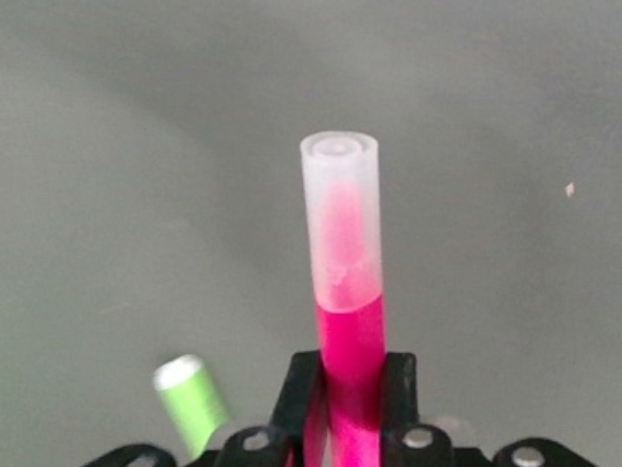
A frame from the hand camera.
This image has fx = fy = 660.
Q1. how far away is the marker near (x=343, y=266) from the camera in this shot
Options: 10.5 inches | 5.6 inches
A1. 5.6 inches

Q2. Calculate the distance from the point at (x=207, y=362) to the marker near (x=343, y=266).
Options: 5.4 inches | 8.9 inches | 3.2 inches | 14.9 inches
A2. 8.9 inches

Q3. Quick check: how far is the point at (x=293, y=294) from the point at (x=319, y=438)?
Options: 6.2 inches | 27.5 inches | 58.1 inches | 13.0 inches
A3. 6.2 inches

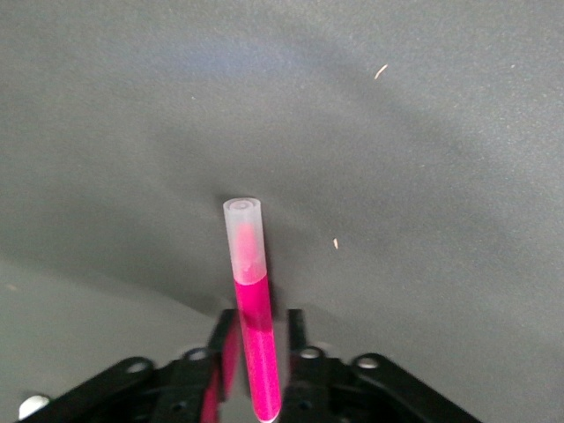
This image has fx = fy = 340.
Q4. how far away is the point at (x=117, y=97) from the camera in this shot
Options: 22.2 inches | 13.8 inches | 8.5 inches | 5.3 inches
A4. 5.3 inches

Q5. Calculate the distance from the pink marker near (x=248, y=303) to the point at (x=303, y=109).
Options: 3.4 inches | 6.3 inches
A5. 3.4 inches

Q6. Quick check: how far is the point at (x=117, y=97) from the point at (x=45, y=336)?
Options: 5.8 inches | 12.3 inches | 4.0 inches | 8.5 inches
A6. 5.8 inches

